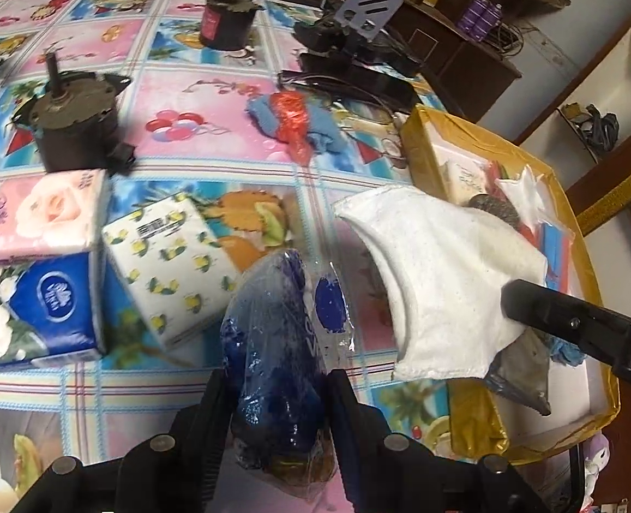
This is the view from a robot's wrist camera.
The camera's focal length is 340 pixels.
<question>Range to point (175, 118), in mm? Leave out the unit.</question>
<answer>238</answer>
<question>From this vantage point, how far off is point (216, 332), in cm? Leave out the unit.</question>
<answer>17.3</answer>
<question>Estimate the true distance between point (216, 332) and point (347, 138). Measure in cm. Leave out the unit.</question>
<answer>21.5</answer>
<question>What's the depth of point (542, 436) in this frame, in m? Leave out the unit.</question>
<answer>0.215</answer>
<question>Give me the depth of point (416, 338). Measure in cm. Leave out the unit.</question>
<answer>11.7</answer>
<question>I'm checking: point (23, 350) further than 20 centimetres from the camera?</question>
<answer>No</answer>
